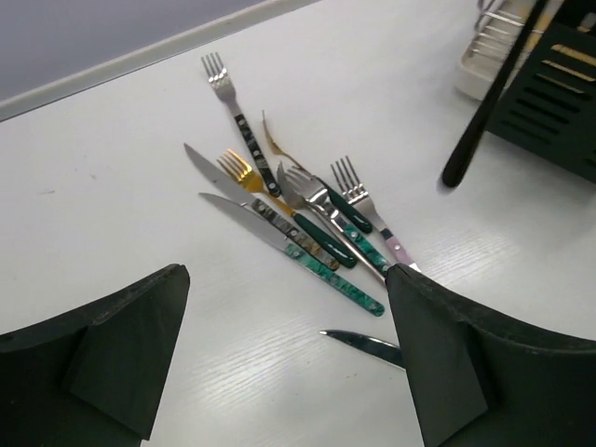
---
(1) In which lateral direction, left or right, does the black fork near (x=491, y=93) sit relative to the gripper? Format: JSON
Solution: {"estimate": "right"}
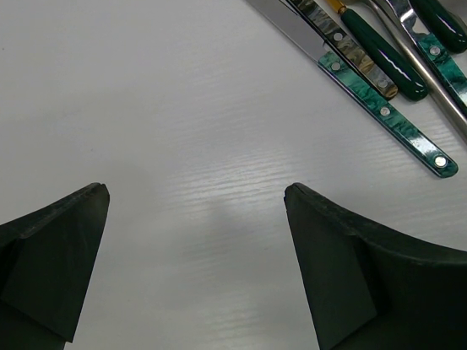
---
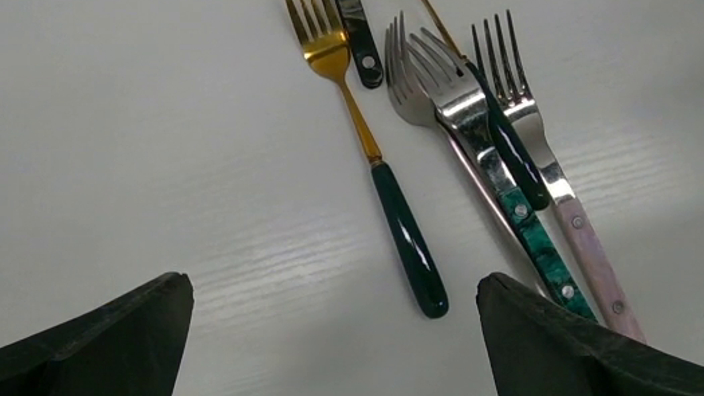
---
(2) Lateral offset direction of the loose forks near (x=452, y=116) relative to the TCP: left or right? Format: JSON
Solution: {"estimate": "right"}
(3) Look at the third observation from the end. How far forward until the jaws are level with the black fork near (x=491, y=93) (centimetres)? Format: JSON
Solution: {"estimate_cm": 27.4}
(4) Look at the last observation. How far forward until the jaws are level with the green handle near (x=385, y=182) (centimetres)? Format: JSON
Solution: {"estimate_cm": 9.9}
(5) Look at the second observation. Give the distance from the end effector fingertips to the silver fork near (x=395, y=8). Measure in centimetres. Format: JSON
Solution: {"estimate_cm": 19.1}
